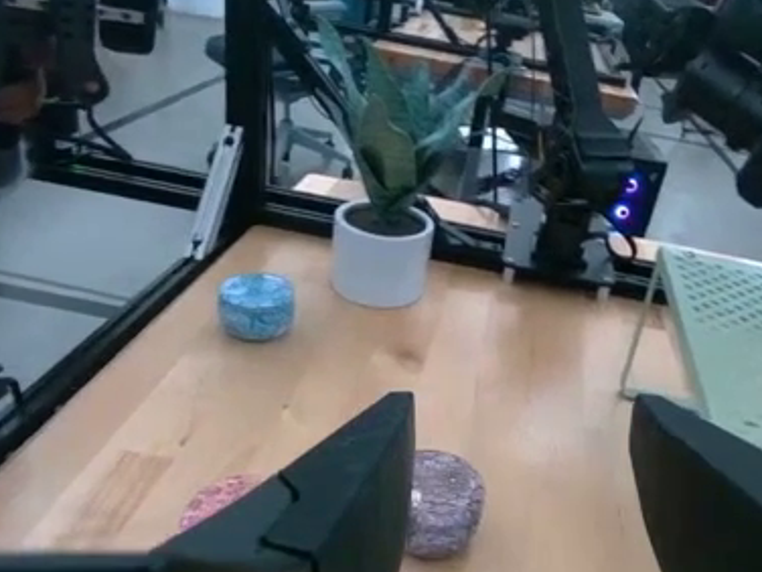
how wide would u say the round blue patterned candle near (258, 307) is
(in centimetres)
About 5.8 centimetres
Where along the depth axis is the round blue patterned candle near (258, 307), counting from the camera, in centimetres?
About 53.3 centimetres
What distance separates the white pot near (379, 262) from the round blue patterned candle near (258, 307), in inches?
About 4.9 inches
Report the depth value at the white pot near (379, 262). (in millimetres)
About 609 millimetres
